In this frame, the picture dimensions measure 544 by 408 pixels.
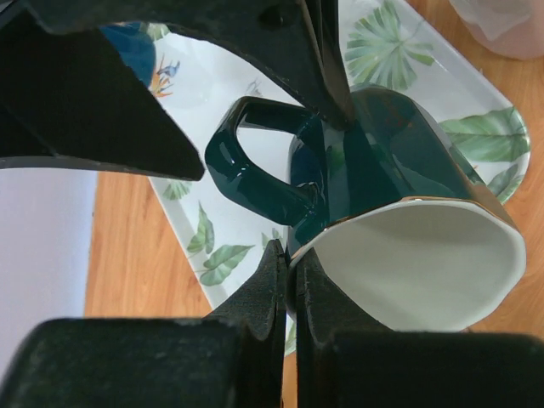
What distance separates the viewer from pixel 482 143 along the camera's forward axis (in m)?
0.23

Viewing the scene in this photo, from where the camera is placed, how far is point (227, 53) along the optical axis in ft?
1.23

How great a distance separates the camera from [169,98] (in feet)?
1.44

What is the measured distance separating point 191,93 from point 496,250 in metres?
0.36

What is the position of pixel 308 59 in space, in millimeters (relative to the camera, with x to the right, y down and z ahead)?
(9, -36, 92)

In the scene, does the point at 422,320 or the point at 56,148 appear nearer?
the point at 56,148

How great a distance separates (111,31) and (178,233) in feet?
0.79

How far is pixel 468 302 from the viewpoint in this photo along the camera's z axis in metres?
0.14

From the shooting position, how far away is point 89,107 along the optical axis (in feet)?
0.46

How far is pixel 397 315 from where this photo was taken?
5.99 inches

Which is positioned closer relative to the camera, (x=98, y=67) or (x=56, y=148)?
(x=56, y=148)

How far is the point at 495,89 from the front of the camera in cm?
21.4

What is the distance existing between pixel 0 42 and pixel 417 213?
6.09 inches

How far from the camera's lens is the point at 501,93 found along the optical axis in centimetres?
22.8

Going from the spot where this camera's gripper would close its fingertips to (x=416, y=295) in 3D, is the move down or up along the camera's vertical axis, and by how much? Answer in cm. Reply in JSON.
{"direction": "down", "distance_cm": 2.0}

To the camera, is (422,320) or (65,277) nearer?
(422,320)

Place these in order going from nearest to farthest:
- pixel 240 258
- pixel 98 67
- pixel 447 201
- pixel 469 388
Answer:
1. pixel 469 388
2. pixel 447 201
3. pixel 98 67
4. pixel 240 258

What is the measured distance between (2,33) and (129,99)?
2.09 inches

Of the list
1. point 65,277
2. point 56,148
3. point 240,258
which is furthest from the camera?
point 65,277

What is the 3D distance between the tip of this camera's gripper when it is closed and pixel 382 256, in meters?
0.04

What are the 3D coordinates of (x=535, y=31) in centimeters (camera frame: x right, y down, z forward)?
(12.5, -8.2, 16.6)

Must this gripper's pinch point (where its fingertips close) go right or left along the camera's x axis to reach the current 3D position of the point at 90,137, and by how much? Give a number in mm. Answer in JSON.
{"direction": "left", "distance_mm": 74}

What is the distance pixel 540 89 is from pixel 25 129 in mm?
265

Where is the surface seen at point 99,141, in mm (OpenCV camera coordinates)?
(-63, -23, 140)

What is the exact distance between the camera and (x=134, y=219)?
495 millimetres

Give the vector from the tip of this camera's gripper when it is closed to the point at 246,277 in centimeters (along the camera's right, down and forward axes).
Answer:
(-3.2, 5.3, 21.3)

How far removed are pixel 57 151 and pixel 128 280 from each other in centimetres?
41.7
